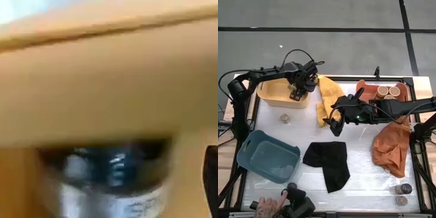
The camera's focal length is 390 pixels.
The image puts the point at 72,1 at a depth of thirteen centimetres.
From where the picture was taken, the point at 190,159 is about fifteen centimetres away.
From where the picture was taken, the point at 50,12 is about thirteen centimetres away.
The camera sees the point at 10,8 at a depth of fourteen centimetres.
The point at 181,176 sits sixteen centimetres from the camera.
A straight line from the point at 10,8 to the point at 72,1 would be two centimetres long.
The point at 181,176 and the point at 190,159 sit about one centimetre from each other.
